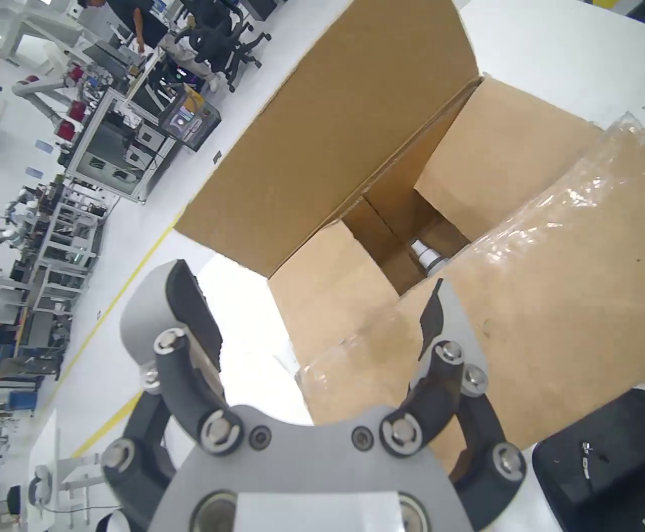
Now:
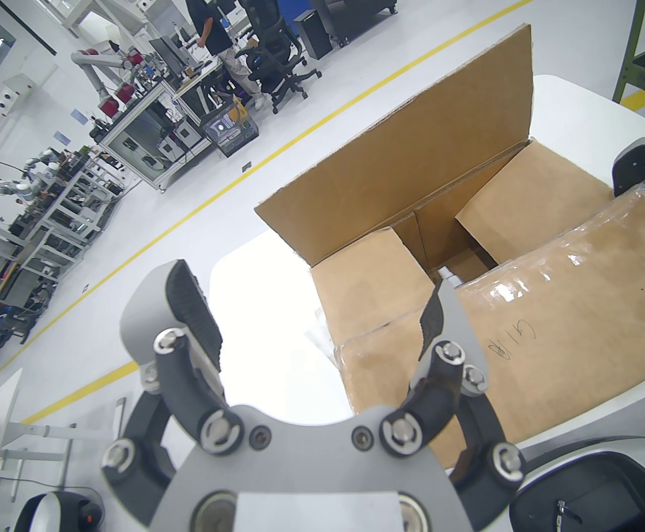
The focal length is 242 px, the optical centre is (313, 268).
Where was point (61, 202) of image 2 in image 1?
[51, 238]
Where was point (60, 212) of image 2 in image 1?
[52, 248]
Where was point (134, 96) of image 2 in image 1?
[87, 112]
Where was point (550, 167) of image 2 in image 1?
[510, 107]
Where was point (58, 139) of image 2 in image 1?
[31, 174]
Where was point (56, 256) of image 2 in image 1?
[63, 291]
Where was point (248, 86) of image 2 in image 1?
[198, 70]
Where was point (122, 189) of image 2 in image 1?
[105, 209]
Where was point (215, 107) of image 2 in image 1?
[168, 101]
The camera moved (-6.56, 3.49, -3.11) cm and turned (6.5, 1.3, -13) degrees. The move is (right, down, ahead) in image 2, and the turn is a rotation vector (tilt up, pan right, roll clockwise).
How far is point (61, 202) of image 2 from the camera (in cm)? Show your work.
In image 1: (51, 238)
Lens distortion: too large to triangulate
Depth by eye: about 375.2 cm
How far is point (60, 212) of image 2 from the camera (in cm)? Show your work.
In image 1: (52, 248)
Lens distortion: too large to triangulate
Depth by eye: about 376.8 cm
